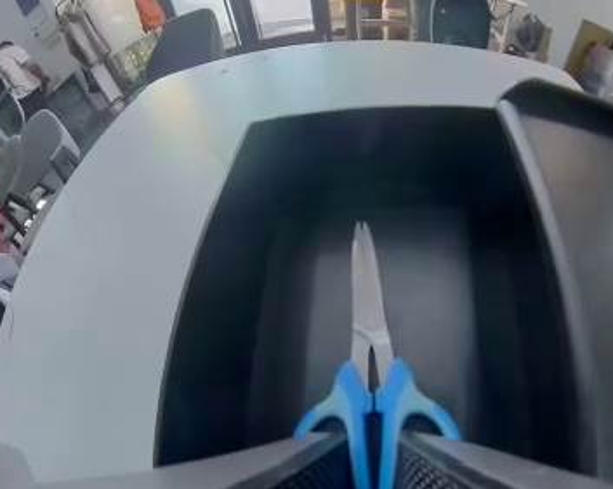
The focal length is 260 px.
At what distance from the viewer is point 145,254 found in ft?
0.737

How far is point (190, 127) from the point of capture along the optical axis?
313 mm

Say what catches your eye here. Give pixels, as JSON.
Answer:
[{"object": "scissors", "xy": [372, 413]}]

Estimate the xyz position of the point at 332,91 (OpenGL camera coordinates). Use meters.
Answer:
(0.022, 0.174, -0.290)

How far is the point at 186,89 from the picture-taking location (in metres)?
0.392

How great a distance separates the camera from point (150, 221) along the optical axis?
244mm

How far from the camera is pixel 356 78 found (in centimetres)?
29.3

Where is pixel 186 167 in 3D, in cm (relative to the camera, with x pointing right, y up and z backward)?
(-12.2, 8.0, -27.2)

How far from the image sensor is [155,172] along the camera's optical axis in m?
0.281

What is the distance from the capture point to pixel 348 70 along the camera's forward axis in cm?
30.9

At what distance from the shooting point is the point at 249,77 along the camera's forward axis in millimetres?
358

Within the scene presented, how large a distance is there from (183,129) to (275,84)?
0.121 meters
